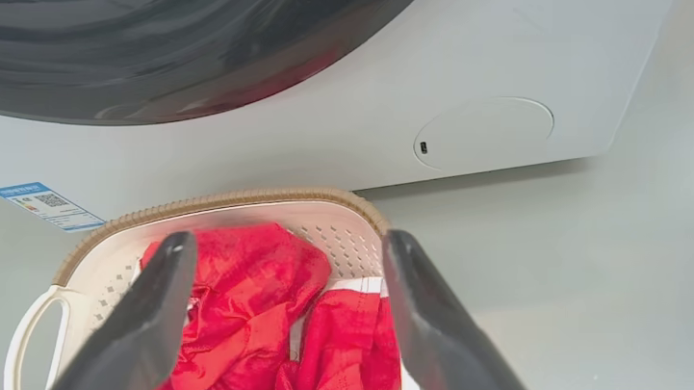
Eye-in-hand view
**Under 20 centimeters from the camera, the laundry basket at pixel (229, 198)? Answer yes or no.**
no

**depth of point (333, 275)
No need to be exact.**
42 centimeters

**What's the spatial distance between the laundry basket at pixel (229, 198) and point (339, 260)? No need to be exact.**
11 centimeters

**Depth order question: does point (353, 349) come after point (318, 160) going away from the camera? Answer yes or no.**
no

**Tell me the distance between point (333, 275) and point (618, 211). No need to be exact.**
26 centimeters

**Work out how far point (611, 318) is from point (353, 349). No need to be exact.**
21 centimeters

